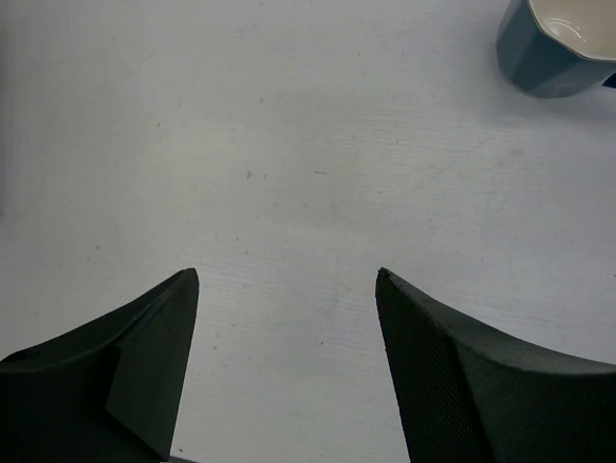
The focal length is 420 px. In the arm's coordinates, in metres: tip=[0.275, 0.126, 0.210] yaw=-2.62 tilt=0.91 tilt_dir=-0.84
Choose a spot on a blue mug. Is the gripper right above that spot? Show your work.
Blue mug: pixel (556, 37)
Going straight down, the gripper lands at: (350, 241)
Gap right in the picture ~ 0.116 m
Gap up in the picture ~ 0.108 m
Picture right, in the arm's axes = (cos(yaw), sin(yaw)) = (cos(-2.62), sin(-2.62)) = (-0.867, -0.498)
Picture up, in the arm's axes = (-sin(yaw), cos(yaw)) = (0.498, -0.867)
Move = gap right * picture right + gap up * picture up = 0.116 * (-0.867, -0.498) + 0.108 * (0.498, -0.867) = (-0.047, -0.151) m
Target = tip + move = (0.275, 0.126) + (-0.047, -0.151) = (0.228, -0.025) m
Distance to move = sqrt((-0.047)**2 + (-0.151)**2) = 0.158 m
Lined up (within 0.02 m)? 0.158 >= 0.02, so no
